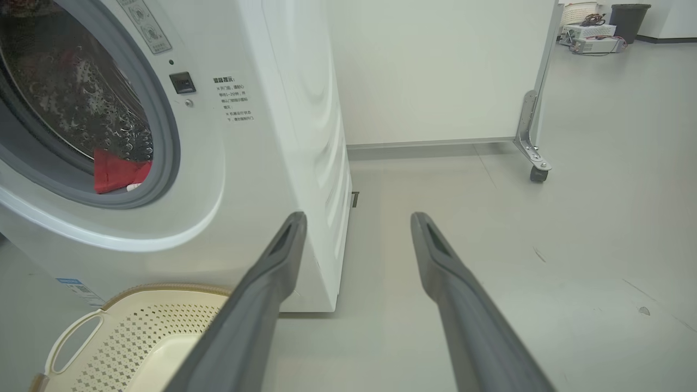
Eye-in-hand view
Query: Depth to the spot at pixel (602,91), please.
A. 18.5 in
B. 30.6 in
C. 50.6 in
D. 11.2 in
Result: C
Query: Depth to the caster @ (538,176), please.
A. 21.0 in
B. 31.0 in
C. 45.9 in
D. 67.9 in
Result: B
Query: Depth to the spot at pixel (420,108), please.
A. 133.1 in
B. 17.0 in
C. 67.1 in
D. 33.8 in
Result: D
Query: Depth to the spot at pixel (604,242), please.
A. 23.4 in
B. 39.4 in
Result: A
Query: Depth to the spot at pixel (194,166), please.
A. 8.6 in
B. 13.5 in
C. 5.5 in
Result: B
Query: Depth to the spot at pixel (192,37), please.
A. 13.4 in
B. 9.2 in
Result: B
